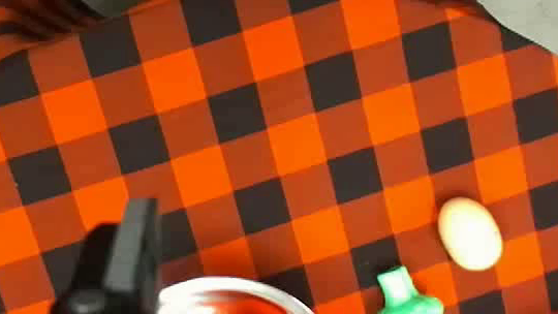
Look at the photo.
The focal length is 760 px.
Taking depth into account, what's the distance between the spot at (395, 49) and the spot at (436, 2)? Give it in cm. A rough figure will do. A straight line from the spot at (395, 49) to the spot at (436, 2) would be 5cm long.
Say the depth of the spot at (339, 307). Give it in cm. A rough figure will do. The spot at (339, 307) is at a depth of 66cm.
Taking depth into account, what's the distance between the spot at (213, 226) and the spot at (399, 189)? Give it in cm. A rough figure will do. The spot at (213, 226) and the spot at (399, 189) are 16cm apart.
